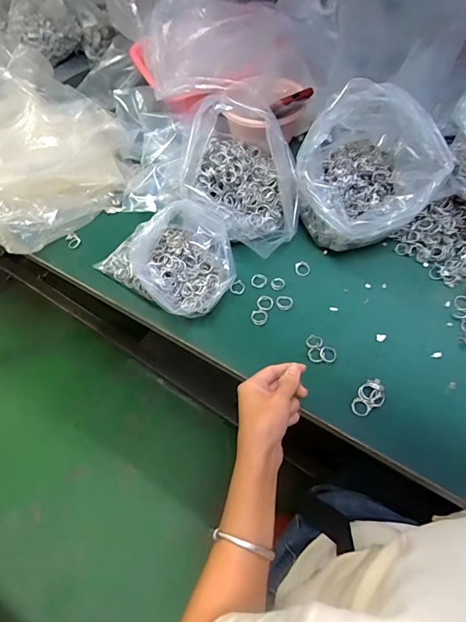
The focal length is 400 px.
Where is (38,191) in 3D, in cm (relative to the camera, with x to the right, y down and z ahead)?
(-31.1, -19.0, 63.2)

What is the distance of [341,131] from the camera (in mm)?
583

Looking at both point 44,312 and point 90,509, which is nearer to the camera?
point 90,509

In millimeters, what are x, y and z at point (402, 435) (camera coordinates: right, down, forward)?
(192, 141, 454)

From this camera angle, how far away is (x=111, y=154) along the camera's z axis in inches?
28.33

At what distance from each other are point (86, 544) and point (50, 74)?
1.132 m

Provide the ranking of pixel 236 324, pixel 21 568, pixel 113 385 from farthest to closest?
pixel 113 385
pixel 21 568
pixel 236 324

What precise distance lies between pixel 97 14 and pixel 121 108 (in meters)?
0.345

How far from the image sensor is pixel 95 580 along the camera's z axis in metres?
1.004

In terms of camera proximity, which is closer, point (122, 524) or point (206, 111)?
point (206, 111)

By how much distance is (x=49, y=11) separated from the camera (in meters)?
0.880

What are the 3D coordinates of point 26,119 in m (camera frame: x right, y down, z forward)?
(-0.414, -0.384, 0.795)

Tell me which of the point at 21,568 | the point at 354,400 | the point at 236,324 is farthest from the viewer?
the point at 21,568

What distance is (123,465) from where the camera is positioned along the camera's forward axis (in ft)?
3.751

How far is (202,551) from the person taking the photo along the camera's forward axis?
1.058 meters

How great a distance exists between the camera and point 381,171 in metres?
0.597

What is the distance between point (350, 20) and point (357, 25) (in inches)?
0.70

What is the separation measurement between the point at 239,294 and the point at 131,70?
647 millimetres

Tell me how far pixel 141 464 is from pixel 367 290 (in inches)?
34.58

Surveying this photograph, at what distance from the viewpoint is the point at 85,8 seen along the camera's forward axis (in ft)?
3.033

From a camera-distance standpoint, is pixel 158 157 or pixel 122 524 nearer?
pixel 158 157

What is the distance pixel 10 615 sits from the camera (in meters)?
0.925

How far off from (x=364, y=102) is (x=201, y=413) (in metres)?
0.943
